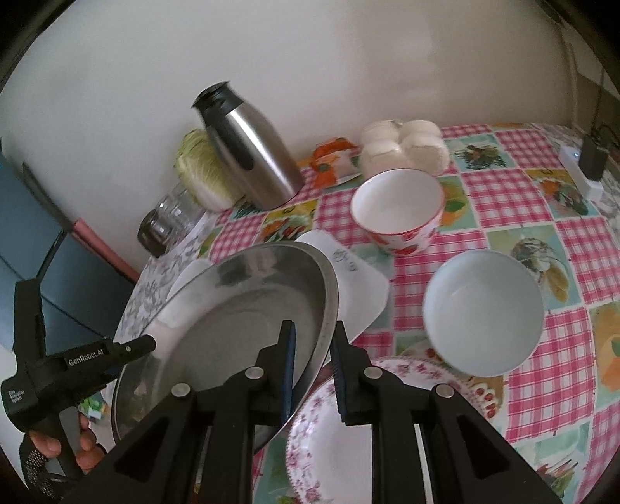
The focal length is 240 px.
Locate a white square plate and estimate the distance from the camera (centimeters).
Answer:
[360, 287], 25.8 centimeters

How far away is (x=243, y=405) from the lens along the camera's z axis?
0.06 meters

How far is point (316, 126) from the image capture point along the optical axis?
0.51 metres

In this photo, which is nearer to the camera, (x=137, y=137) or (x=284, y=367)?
(x=284, y=367)

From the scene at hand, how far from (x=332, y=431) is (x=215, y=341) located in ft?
0.47

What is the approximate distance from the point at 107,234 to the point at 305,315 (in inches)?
61.39

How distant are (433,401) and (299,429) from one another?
0.567ft

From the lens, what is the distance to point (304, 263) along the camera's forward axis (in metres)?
0.18

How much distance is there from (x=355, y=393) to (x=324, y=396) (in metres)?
0.15

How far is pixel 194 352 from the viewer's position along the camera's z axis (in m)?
0.20

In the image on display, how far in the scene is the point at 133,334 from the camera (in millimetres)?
453

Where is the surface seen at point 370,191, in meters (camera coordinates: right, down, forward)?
(0.078, -0.079, 0.296)

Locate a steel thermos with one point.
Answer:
(247,143)

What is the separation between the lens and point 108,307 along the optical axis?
1055 mm

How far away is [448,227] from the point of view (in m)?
0.27

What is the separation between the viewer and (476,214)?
25.8 centimetres

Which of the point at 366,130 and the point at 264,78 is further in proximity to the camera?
the point at 264,78

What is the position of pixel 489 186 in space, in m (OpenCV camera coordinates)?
(0.265, -0.101, 0.269)

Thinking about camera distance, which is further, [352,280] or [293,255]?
[352,280]

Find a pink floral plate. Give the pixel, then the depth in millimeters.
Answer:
(333,434), 177 millimeters
